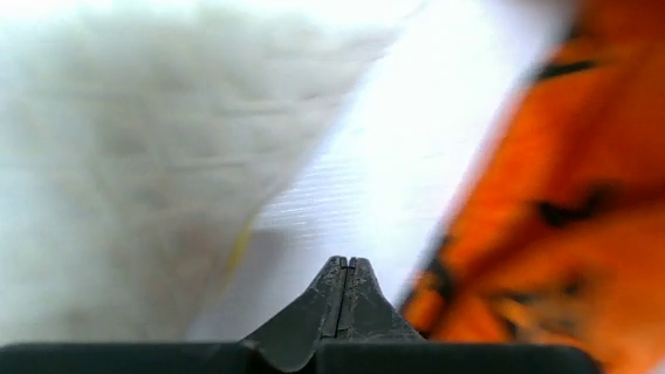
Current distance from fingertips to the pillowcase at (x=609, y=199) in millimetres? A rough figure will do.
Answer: Around 133 mm
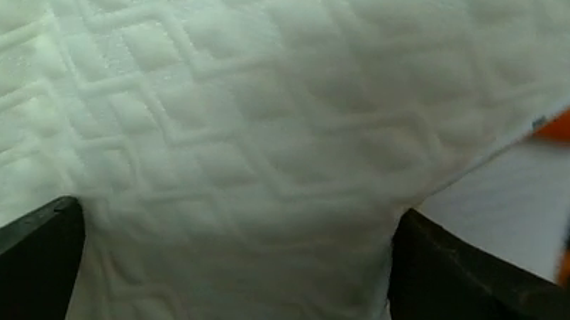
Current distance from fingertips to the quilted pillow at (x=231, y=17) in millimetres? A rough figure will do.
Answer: Around 60 mm
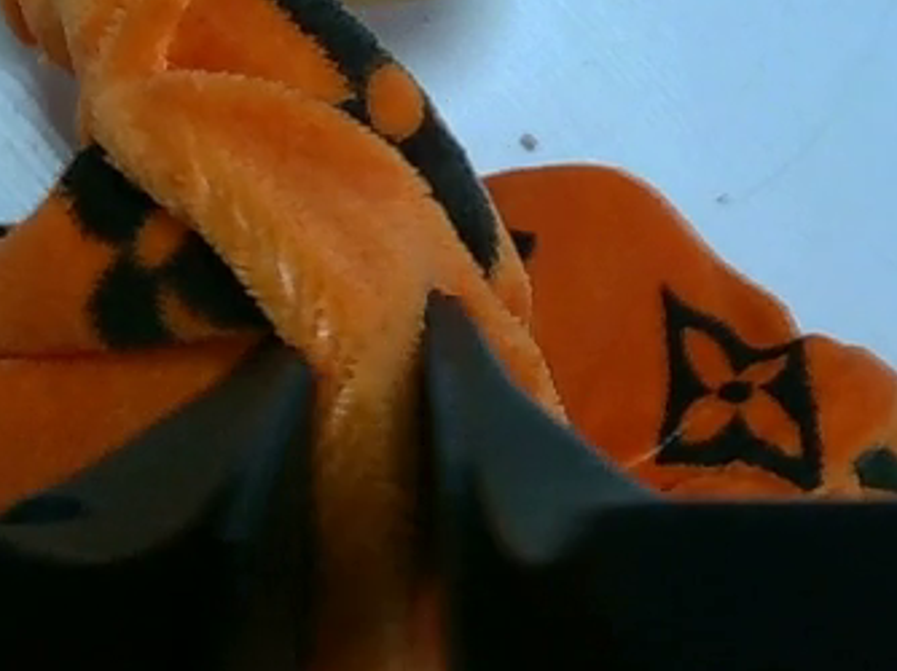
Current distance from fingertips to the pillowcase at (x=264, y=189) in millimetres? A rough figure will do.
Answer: Around 32 mm
